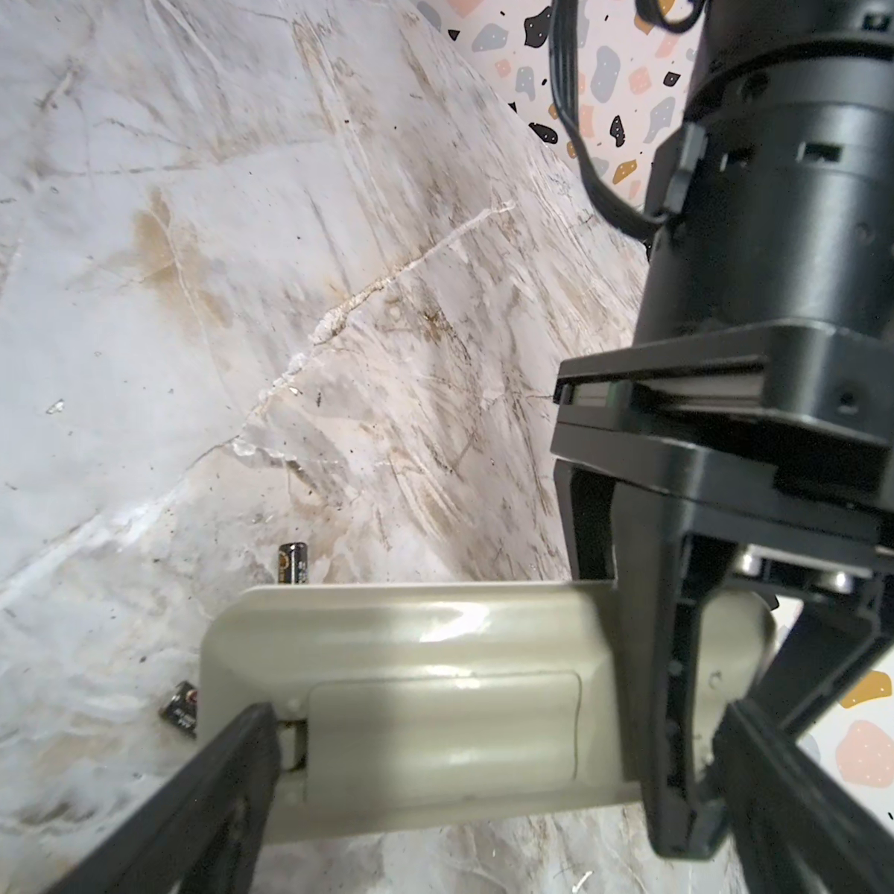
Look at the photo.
1. Is the battery cover located at [440, 731] sitting more than 0.9 inches off the gripper's centerline? Answer in JSON.
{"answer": false}
2. Moving the gripper left: does that take it away from the remote control located at [416, 643]? Answer in JSON.
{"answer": false}
